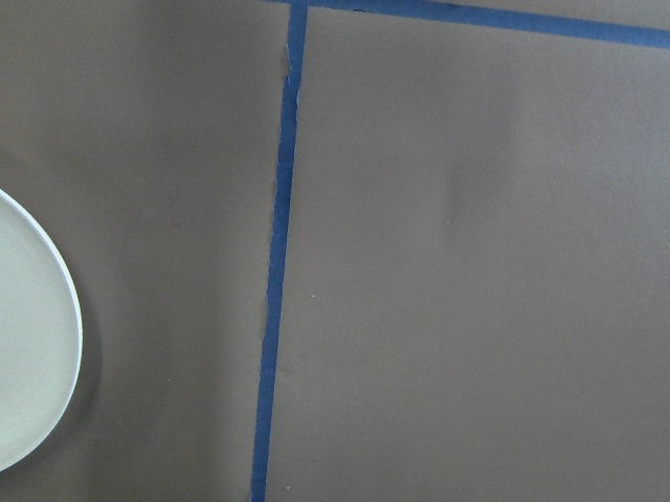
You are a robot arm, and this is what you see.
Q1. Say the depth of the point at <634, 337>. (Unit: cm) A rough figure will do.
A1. 32 centimetres

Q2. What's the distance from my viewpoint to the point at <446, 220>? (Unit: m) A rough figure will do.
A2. 0.30 metres

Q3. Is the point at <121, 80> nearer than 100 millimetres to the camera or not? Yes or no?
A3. no

